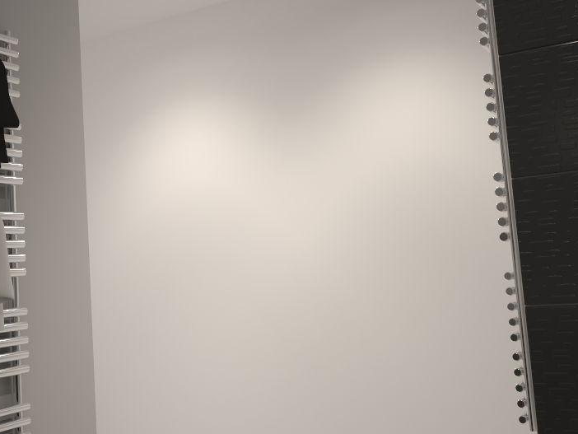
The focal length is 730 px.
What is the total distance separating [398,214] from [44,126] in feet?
5.00

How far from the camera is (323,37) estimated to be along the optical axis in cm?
319

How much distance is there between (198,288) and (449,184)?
132 cm

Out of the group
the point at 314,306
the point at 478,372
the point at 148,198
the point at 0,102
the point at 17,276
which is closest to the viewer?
the point at 0,102

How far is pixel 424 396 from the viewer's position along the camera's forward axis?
293 cm

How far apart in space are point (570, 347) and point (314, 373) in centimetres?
176

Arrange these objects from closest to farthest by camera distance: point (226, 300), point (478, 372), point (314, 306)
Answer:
1. point (478, 372)
2. point (314, 306)
3. point (226, 300)

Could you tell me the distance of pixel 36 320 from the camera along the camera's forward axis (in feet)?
6.26

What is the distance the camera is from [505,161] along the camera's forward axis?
5.48ft

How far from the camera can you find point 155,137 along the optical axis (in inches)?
144

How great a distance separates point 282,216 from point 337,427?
0.94m

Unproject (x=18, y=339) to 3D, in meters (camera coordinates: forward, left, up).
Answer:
(1.80, 0.65, -0.30)

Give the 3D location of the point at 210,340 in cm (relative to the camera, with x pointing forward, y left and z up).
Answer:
(346, 37, -58)

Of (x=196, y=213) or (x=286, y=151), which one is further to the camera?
(x=196, y=213)

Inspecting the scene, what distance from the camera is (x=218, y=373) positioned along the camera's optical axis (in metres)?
3.43

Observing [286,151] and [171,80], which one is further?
[171,80]

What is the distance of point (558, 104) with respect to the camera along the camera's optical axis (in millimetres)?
1556

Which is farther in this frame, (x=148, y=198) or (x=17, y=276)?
(x=148, y=198)

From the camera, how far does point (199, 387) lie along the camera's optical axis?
348cm

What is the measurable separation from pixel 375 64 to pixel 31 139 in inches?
63.0

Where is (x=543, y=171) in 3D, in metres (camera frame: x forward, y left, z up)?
(1.57, -0.55, 0.10)

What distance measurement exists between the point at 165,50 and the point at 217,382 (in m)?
1.64

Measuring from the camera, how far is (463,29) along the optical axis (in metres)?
2.88
